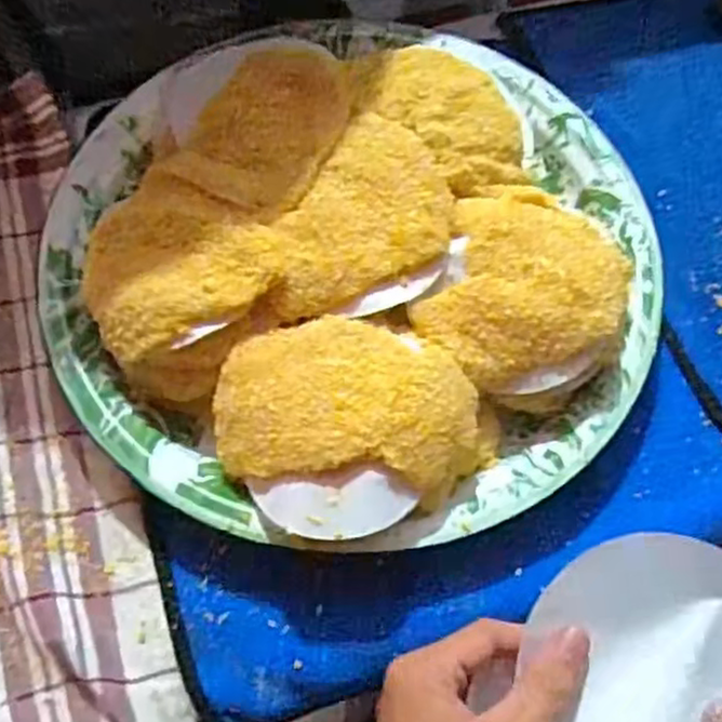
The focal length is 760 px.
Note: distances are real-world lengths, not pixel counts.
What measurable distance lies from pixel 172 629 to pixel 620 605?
236 millimetres

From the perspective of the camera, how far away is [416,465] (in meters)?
0.39

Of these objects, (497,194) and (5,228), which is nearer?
(497,194)

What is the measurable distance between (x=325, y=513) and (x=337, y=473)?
21mm

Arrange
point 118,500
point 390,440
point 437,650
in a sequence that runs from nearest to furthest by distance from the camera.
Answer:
point 437,650
point 390,440
point 118,500

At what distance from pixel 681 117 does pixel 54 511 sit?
518mm

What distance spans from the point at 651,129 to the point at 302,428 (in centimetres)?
37.3

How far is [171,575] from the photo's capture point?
1.412ft

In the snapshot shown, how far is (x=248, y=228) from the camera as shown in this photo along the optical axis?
1.427 feet

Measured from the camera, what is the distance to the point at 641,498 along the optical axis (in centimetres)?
45.9

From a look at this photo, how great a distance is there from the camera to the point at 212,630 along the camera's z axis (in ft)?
1.37

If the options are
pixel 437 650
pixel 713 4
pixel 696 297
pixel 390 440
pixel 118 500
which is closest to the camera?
pixel 437 650

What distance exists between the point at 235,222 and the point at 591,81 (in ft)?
1.11

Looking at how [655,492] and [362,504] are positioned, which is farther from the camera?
[655,492]

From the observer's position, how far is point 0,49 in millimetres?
528

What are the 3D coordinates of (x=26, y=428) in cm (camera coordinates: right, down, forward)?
(-20.6, 4.2, 46.8)

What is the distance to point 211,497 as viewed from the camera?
420 millimetres

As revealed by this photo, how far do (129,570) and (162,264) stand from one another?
17.5 cm

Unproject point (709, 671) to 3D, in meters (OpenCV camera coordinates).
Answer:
(0.150, 0.134, 0.327)

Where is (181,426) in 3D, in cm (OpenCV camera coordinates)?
(-11.2, 4.1, 47.3)

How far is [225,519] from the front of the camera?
0.41m

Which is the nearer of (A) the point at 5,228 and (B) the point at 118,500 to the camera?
(B) the point at 118,500

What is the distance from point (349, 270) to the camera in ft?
1.39
